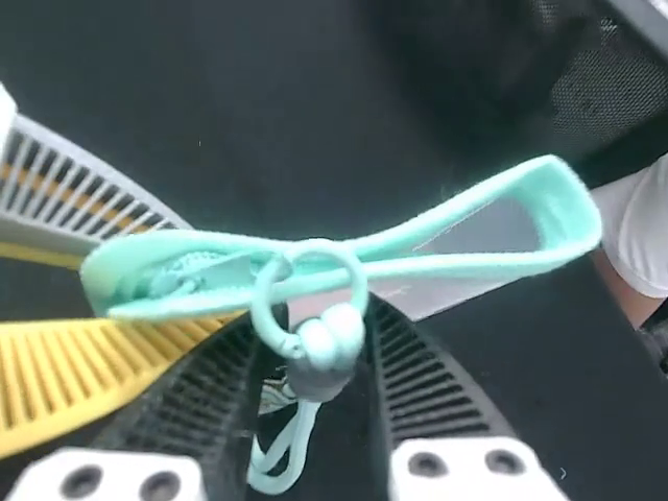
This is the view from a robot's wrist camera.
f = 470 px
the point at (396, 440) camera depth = 0.080 m
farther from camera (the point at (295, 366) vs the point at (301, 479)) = the point at (301, 479)
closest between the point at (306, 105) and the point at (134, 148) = the point at (134, 148)
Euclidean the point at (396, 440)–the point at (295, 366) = 0.029 m
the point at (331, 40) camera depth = 0.472 m
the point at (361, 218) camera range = 0.381 m
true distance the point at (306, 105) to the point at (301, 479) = 0.295 m
